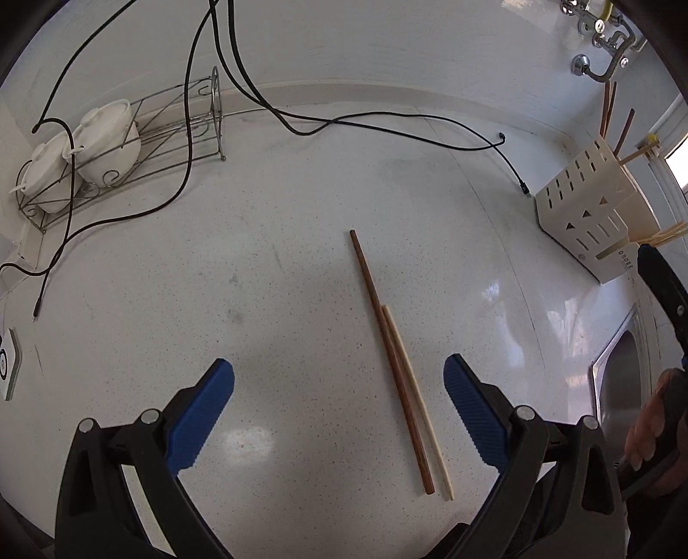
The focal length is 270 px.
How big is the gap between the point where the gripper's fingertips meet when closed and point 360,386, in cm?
8.3

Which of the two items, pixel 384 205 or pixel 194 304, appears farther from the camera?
pixel 384 205

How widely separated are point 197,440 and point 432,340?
20.0 cm

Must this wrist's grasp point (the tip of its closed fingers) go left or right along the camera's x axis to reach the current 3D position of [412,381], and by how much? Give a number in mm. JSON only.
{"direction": "right", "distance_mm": 60}

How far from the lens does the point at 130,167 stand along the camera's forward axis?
0.211 m

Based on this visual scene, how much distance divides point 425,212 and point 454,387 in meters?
0.213

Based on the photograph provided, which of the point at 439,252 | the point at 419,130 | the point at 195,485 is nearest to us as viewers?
the point at 195,485

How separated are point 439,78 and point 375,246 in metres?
0.326

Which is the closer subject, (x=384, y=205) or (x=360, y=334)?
(x=360, y=334)

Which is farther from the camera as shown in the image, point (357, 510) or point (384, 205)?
point (384, 205)

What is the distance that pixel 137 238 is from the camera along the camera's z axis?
8.19 inches

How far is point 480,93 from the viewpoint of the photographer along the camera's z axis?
0.333 m

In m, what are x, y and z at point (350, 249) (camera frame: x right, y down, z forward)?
(0.009, -0.035, 0.237)

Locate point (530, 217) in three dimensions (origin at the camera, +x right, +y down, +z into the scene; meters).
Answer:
(0.280, -0.104, 0.304)

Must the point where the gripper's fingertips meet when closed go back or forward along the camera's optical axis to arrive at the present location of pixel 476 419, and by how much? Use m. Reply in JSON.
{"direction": "back", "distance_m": 0.053}

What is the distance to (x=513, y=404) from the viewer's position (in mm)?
211

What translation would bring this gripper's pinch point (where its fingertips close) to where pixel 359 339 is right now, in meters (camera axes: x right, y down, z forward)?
(0.016, 0.006, 0.082)

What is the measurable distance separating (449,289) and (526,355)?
122 mm

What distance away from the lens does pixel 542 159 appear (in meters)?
0.385

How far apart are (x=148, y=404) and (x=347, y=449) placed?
6.75 inches

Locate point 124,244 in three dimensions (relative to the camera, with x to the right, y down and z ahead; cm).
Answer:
(-22.3, -4.5, 20.3)

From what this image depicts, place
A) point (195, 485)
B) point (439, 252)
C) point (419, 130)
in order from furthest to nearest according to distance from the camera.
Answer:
point (419, 130) > point (439, 252) > point (195, 485)

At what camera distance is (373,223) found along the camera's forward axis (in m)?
0.250

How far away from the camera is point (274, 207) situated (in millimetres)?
241

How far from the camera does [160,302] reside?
194 mm

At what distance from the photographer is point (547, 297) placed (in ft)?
0.861

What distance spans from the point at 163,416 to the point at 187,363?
0.452ft
